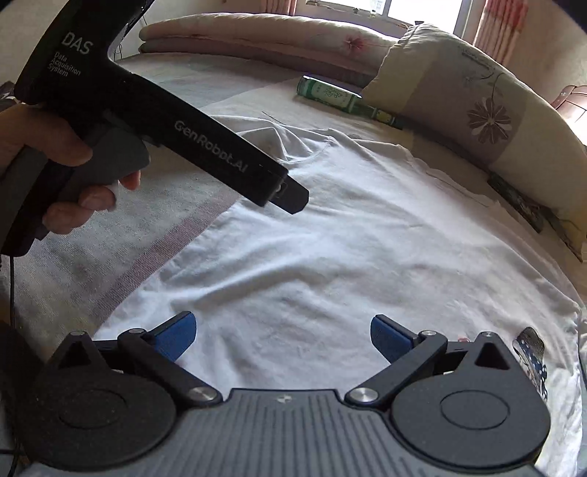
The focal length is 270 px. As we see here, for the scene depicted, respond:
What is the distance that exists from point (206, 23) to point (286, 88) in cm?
62.0

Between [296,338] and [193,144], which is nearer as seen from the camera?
[193,144]

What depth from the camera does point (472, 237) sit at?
0.902ft

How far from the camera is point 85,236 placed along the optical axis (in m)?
0.20

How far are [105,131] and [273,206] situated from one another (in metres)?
0.17

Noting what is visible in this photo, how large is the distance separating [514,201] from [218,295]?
56.8cm

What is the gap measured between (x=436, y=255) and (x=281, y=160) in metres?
0.20

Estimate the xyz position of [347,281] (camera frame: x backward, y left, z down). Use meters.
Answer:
(-0.206, -0.049, 0.023)

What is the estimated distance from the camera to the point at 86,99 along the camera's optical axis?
0.08 metres

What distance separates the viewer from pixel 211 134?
9.5 cm

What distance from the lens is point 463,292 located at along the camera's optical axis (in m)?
0.21

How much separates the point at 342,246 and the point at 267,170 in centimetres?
14.2

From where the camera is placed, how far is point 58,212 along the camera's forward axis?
0.381 feet

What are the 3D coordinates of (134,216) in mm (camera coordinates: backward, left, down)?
(-222, 137, -32)

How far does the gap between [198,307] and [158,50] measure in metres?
1.30

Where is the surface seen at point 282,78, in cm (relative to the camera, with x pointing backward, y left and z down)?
(-63.9, 0.4, -47.3)

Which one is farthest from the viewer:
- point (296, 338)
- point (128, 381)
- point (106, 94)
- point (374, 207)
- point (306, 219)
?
point (374, 207)

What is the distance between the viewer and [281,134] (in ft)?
1.12

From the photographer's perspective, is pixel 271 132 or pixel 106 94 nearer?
pixel 106 94

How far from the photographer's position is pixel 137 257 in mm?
194

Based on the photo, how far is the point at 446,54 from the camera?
1.360 feet

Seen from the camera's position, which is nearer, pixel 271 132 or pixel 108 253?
pixel 108 253

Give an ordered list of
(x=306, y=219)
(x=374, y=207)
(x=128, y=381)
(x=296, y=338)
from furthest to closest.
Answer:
(x=374, y=207)
(x=306, y=219)
(x=296, y=338)
(x=128, y=381)
